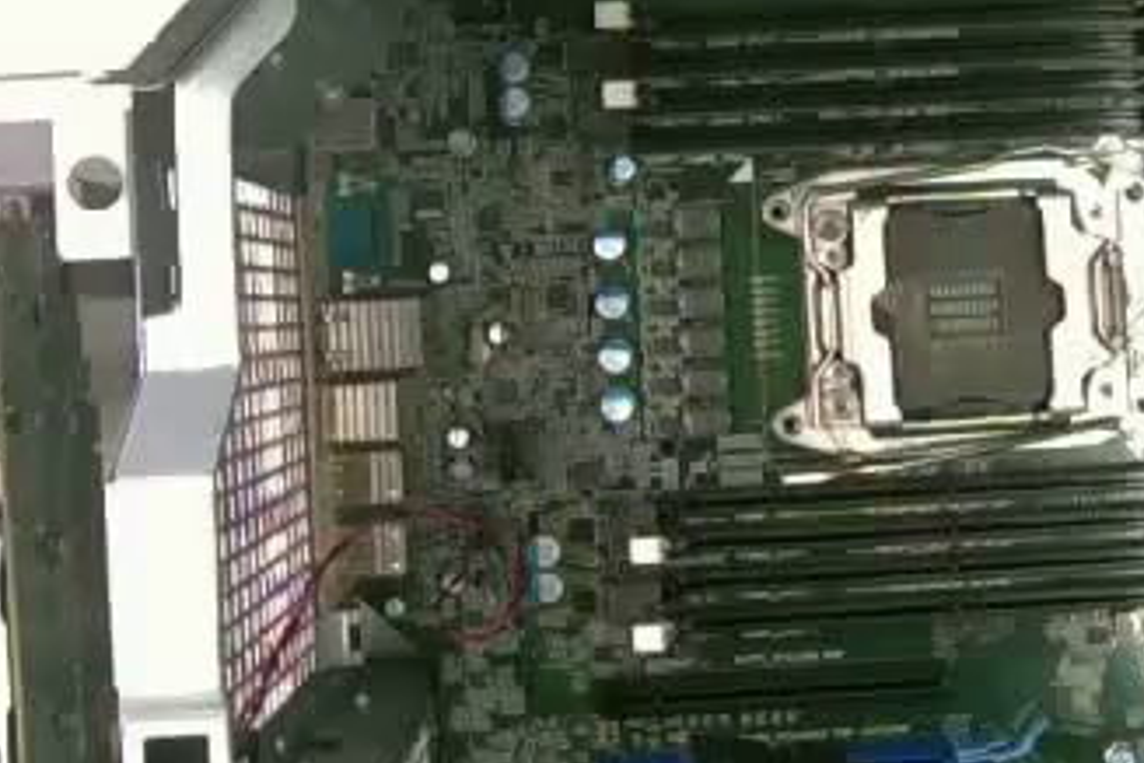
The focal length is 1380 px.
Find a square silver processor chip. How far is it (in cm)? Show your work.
Position in the image: (967, 285)
Edges: (951, 170), (975, 435)
Size in the image = √((975 − 951)² + (435 − 170)²) = 266 px
True size ≈ 6.9 cm
Depth = focal length × true size / size in the image = 1380 × 6.9 / 266 = 35.8 cm
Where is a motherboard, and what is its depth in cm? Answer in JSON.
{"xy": [834, 351], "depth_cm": 35.6}
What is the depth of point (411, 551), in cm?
35.3
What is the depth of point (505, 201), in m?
0.360
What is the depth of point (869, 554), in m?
0.358
